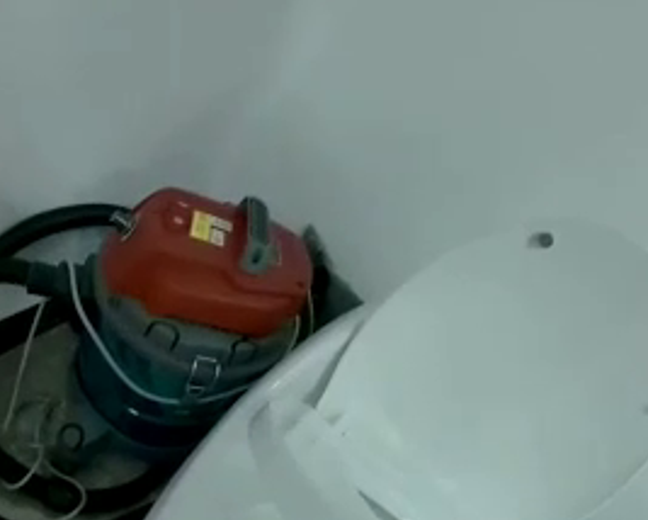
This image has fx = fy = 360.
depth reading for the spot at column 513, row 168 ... 63 cm.
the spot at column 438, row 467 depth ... 37 cm.
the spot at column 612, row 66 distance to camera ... 52 cm.
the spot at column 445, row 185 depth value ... 70 cm.
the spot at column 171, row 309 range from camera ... 51 cm.
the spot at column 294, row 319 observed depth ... 62 cm.
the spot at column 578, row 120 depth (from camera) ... 57 cm.
